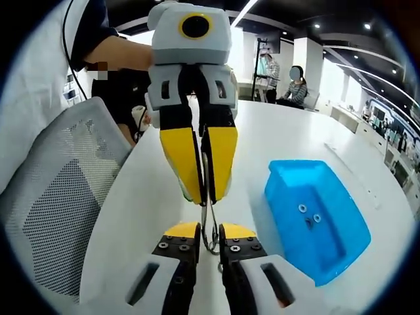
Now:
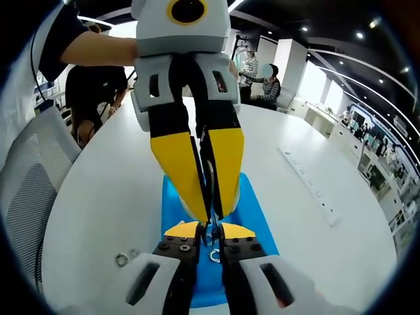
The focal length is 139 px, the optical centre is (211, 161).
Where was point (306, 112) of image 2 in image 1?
[331, 111]
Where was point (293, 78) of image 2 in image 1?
[313, 77]
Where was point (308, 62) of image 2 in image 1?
[325, 59]
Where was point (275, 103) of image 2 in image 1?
[302, 104]
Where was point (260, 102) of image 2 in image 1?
[287, 103]
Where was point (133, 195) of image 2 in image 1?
hidden
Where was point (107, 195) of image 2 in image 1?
hidden
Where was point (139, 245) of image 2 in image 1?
hidden
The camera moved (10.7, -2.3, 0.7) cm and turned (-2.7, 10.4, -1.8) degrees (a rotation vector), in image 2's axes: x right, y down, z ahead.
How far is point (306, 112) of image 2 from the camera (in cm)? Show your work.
In image 1: (331, 111)
Lens distortion: too large to triangulate
Depth by eye ~ 229.2 cm
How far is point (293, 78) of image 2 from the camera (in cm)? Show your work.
In image 1: (313, 77)
Lens distortion: too large to triangulate
Depth by eye ~ 297.1 cm
